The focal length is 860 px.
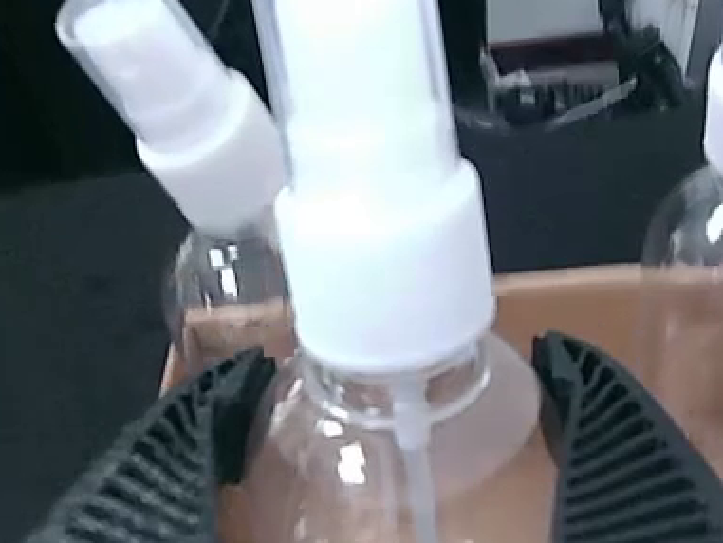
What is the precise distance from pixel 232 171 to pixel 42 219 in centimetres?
17.7

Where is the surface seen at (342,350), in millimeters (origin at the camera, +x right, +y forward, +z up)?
(-2, 104, -9)

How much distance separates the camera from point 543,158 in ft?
1.096

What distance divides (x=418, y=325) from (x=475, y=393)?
16mm

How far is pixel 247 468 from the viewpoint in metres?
0.119

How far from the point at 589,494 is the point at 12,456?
0.193m

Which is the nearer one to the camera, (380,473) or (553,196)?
(380,473)

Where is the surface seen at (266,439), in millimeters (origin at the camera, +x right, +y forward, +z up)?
(-13, 119, -23)

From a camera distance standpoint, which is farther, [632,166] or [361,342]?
[632,166]

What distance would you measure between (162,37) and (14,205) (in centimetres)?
19.9

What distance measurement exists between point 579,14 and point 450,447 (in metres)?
1.282

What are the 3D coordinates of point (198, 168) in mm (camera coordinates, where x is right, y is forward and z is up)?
(-29, 156, 19)

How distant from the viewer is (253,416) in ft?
0.394

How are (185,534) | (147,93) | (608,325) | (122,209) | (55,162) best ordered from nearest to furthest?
(185,534) → (147,93) → (608,325) → (122,209) → (55,162)

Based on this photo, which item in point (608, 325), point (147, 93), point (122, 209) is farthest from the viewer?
point (122, 209)

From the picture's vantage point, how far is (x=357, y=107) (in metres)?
0.090

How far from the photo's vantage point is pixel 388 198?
94mm

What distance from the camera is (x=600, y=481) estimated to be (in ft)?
0.319

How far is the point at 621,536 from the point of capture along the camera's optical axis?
9.0cm

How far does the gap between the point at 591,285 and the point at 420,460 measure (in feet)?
0.400

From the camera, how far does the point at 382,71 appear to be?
3.49 inches

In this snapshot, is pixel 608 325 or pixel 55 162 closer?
pixel 608 325

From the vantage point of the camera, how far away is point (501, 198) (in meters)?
0.320
